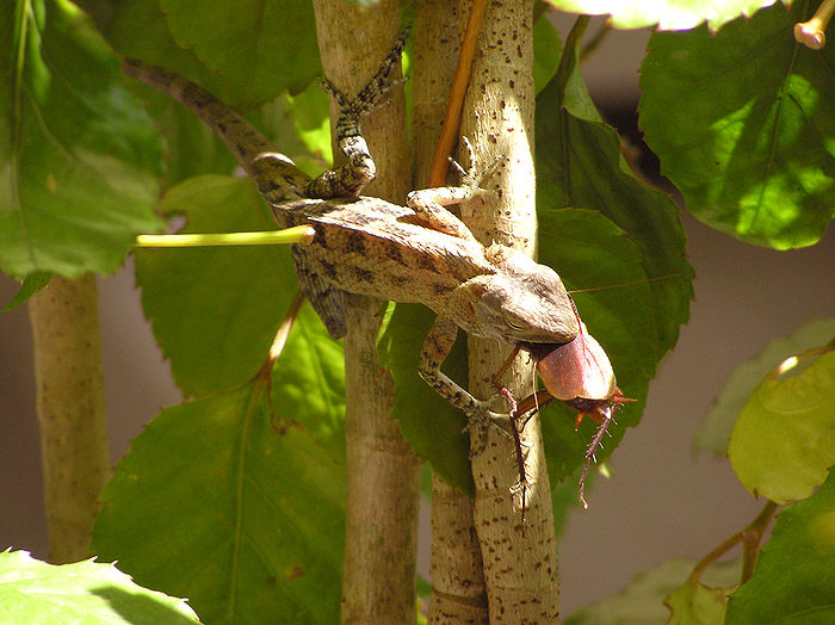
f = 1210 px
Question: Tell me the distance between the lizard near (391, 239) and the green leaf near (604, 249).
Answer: 3.9 cm

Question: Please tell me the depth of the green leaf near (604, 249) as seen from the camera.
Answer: 19.6 cm

